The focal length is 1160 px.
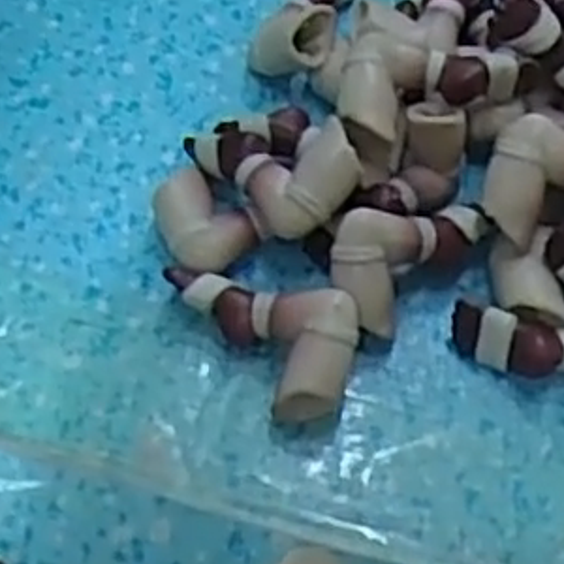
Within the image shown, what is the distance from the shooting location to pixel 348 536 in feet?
0.483

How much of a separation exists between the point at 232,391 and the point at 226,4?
7.2cm

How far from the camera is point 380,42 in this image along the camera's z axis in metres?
0.165

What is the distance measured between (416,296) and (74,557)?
0.059m

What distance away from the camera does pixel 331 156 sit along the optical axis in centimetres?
15.6

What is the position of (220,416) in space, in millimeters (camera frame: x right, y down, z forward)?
(-8, 18, 157)

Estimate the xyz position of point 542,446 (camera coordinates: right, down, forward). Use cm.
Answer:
(3.4, 2.2, 15.6)

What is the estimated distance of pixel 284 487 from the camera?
0.151 meters

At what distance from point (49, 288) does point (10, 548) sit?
0.037 m

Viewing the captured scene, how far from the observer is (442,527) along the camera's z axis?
149mm

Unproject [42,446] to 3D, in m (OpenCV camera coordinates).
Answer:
(-0.031, 0.021, 0.153)

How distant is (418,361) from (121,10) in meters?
0.080

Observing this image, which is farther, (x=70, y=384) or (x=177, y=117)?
(x=177, y=117)

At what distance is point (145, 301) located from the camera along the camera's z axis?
165mm

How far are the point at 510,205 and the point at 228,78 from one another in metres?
0.054

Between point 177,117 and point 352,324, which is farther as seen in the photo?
point 177,117

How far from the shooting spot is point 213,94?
0.184 m

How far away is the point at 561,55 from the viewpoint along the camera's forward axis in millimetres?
167

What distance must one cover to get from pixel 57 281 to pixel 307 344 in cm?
4.0

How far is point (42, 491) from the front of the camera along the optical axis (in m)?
0.149

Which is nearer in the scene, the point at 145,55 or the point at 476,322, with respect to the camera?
the point at 476,322
